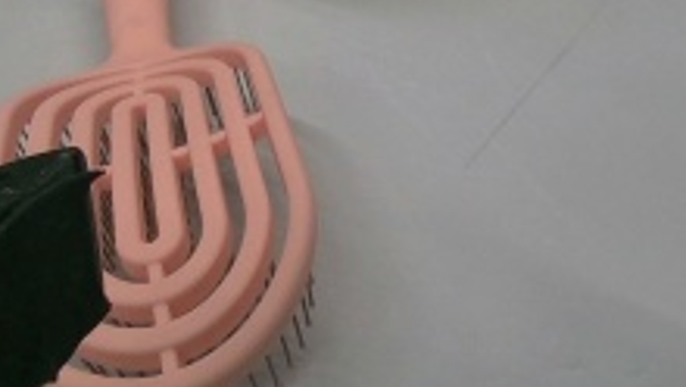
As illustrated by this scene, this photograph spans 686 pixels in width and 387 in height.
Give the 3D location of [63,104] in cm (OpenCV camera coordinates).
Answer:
(-7.3, -2.4, 18.0)

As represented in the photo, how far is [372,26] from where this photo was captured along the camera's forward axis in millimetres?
256

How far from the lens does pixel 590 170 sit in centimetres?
19.0

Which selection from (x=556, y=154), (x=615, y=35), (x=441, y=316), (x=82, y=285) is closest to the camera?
(x=82, y=285)

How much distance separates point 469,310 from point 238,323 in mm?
56

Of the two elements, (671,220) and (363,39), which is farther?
(363,39)

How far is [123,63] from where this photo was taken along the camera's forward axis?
20.4 cm

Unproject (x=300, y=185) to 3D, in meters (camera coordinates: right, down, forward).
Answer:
(-0.009, -0.002, 0.146)

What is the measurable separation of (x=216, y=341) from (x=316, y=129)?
9.5 cm

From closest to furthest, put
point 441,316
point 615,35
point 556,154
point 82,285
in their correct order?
point 82,285 → point 441,316 → point 556,154 → point 615,35

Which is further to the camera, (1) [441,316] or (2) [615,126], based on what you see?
(2) [615,126]

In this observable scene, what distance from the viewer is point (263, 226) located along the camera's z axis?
0.468 feet

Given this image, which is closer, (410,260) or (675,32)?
(410,260)

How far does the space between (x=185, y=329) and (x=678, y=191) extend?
0.133 meters

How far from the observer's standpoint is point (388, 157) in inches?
7.95

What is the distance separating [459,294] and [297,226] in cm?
4.8

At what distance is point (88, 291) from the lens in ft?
0.278

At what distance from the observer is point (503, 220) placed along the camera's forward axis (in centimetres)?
18.0

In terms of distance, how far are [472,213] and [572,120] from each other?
5.1 centimetres

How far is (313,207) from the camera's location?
143 mm

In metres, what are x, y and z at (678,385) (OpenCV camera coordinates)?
(0.071, 0.040, 0.142)

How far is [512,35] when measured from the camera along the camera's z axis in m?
0.243
